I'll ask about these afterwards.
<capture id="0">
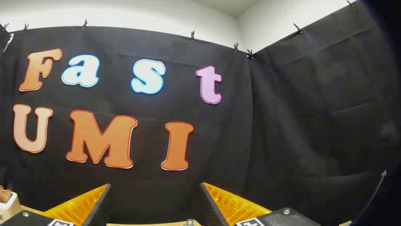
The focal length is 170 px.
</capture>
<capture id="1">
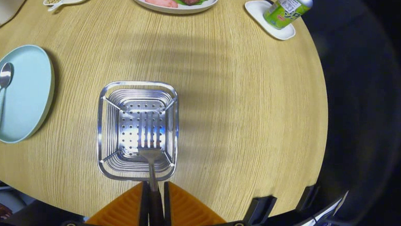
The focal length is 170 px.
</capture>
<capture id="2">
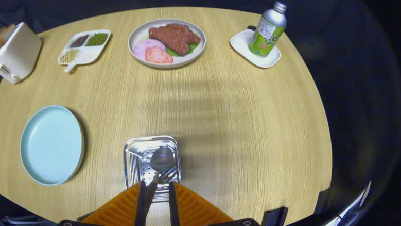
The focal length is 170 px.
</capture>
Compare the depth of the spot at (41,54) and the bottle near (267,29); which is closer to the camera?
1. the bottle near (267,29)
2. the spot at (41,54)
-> 1
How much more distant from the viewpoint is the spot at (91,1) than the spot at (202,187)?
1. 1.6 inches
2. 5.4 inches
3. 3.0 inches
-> 2
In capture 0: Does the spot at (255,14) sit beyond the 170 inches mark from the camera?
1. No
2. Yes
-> 1
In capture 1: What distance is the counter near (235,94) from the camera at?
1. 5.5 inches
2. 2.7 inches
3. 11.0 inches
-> 3
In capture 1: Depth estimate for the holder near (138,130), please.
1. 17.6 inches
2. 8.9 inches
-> 2
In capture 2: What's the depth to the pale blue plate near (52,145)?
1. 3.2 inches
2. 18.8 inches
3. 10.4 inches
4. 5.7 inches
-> 3
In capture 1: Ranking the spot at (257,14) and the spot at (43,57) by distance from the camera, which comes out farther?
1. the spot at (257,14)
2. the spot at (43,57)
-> 1
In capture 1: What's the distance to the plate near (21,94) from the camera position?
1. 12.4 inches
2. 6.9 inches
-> 2
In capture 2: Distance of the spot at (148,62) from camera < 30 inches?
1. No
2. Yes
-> 2
